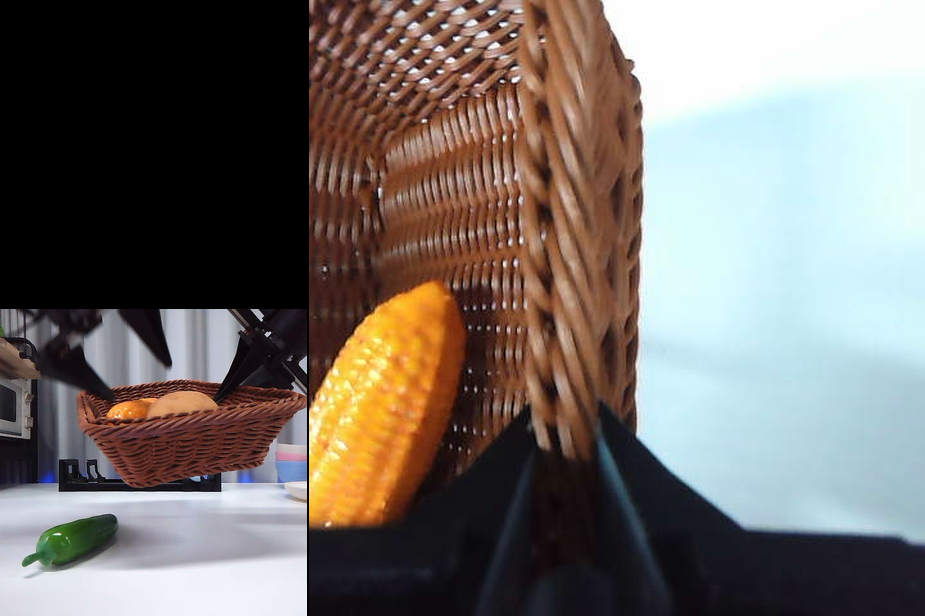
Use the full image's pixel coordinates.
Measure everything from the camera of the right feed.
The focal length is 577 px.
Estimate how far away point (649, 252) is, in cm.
33.8
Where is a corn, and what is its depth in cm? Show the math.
Location: (377, 411)
Endpoints: (318, 391), (437, 448)
Size in pixels = √((437 - 318)² + (448 - 391)²) = 132 px
Real size ≈ 4.5 cm
Distance from the camera = focal length · real size / size in pixels = 577 · 4.5 / 132 = 19.7 cm
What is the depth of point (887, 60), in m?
0.298
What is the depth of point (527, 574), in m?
0.109
